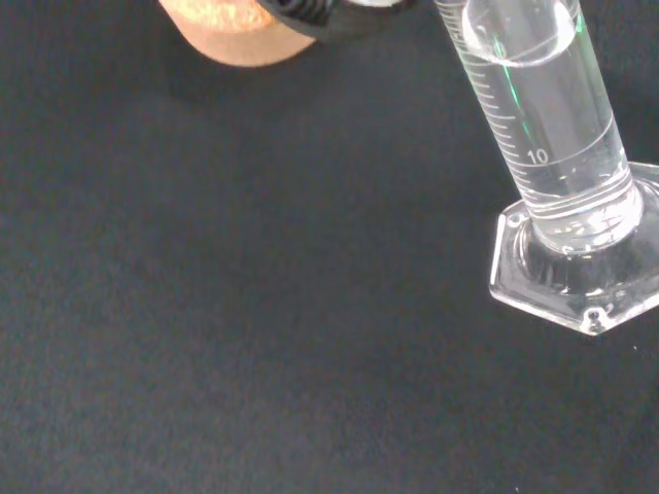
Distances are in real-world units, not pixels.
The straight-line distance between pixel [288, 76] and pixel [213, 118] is 1.5 inches.
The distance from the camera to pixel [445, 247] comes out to 9.8 inches.
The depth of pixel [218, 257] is 10.2 inches.
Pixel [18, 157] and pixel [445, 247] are 7.5 inches apart.
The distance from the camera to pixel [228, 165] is 10.5 inches.
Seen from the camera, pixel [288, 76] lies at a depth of 10.7 inches.
